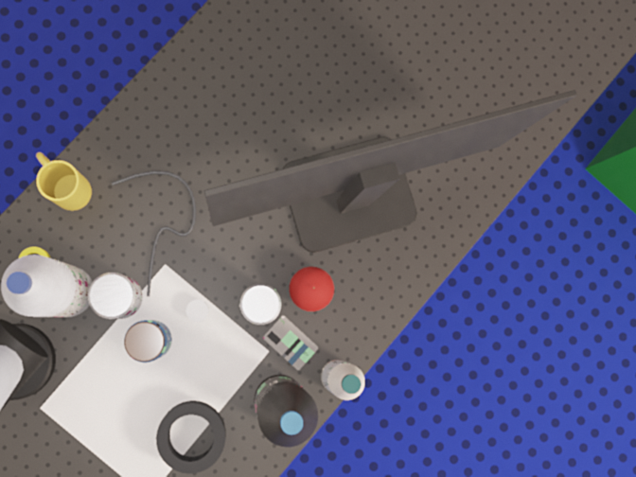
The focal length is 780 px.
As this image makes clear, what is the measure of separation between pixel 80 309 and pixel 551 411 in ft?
4.19

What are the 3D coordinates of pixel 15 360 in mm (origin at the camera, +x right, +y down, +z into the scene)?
(-449, 181, 1155)

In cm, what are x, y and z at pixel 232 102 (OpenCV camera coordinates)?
(-15.5, -24.5, 140.6)

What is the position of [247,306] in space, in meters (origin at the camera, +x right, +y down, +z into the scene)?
(-0.113, 0.109, 1.250)

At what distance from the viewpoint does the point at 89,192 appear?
4.417 feet

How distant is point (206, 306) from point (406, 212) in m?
0.39

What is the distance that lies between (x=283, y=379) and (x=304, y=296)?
145 millimetres

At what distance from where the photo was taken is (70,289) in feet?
3.79

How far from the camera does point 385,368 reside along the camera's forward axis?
78.35 inches

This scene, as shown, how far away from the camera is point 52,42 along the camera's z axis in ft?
6.52

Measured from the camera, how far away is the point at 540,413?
6.628 feet

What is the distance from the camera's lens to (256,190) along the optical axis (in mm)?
1029

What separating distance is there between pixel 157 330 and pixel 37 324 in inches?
9.83

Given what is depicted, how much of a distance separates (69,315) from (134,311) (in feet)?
0.35

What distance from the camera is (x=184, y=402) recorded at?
1323mm

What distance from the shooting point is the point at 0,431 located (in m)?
1.31

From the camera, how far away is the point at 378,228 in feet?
4.59
